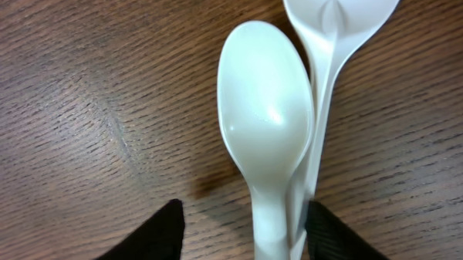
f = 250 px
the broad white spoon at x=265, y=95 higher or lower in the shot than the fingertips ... Higher.
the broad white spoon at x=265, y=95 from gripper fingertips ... 45 millimetres.
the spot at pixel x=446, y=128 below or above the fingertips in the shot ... Above.
